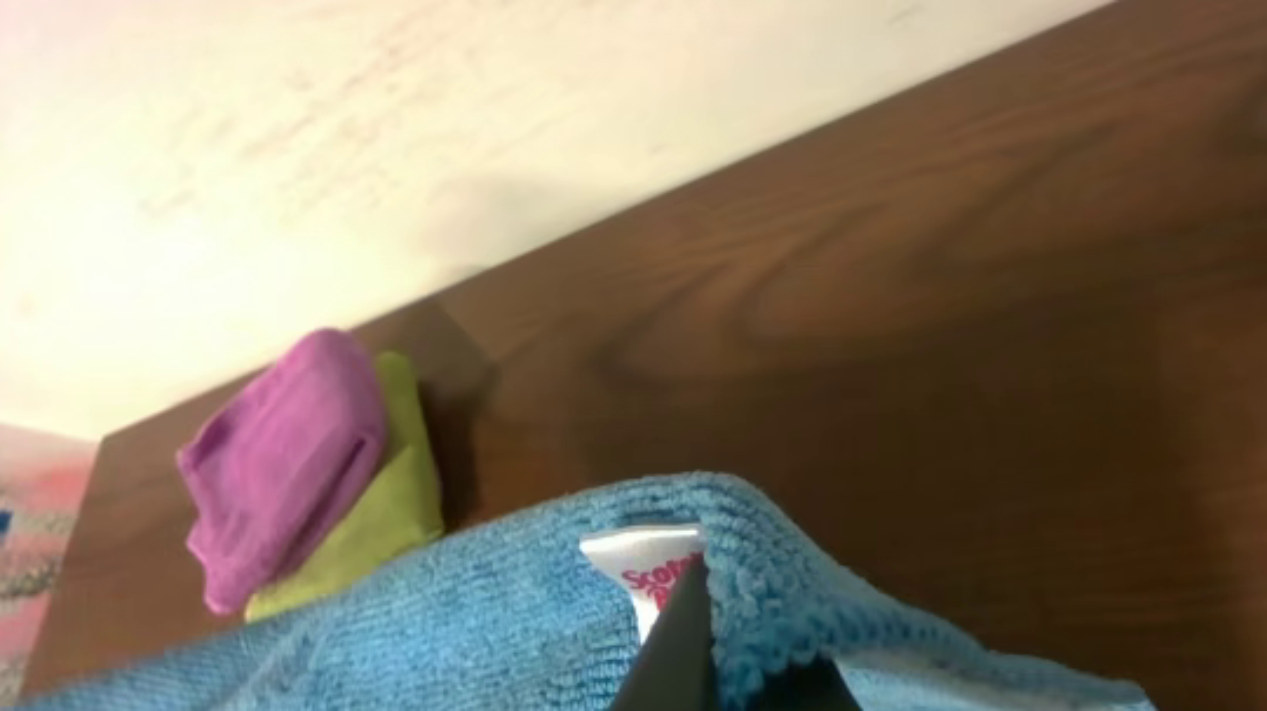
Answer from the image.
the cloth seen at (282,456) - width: 15.5 cm
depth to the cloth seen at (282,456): 45.3 cm
